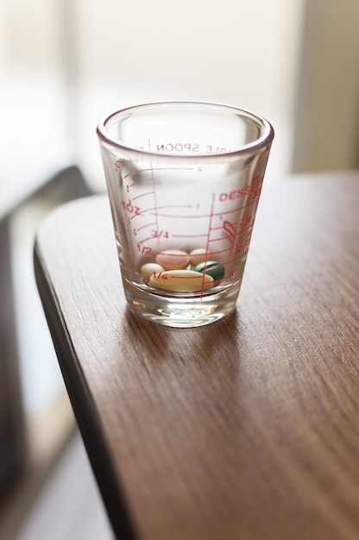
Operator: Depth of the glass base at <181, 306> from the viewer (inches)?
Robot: 11.5 inches
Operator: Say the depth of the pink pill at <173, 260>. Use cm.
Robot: 29.5 centimetres
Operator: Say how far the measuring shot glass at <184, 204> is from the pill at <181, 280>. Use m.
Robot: 0.022 metres
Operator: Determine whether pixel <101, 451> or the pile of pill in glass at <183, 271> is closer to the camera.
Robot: pixel <101, 451>
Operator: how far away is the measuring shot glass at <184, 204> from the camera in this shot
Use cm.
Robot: 28.8 centimetres
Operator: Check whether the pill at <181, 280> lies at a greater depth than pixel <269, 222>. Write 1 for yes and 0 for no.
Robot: 0
